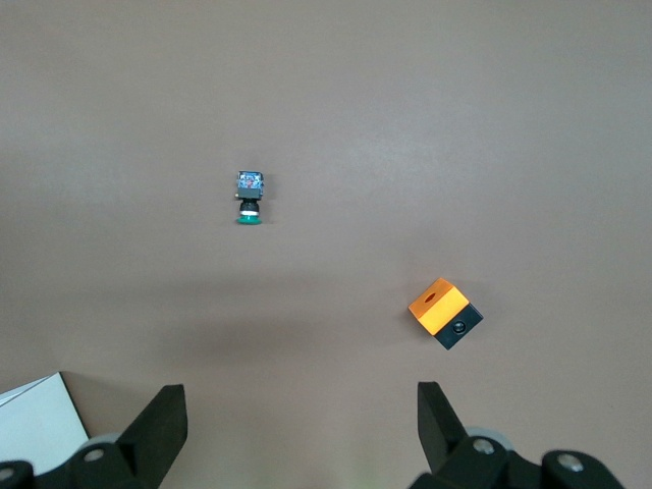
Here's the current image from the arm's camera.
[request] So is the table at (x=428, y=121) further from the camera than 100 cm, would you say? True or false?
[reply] false
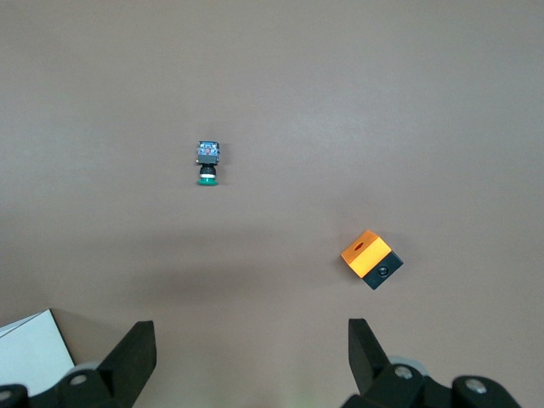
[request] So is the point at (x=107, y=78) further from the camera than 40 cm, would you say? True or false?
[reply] true
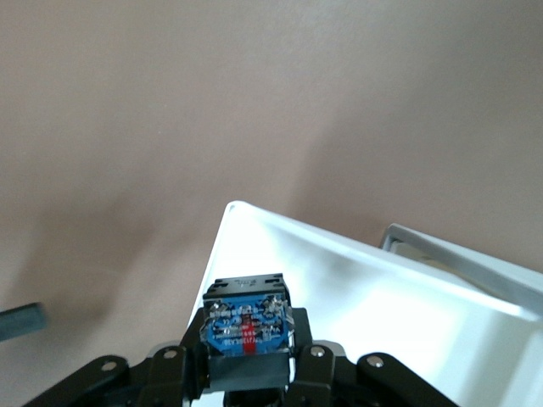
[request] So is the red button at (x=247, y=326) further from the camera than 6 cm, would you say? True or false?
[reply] true
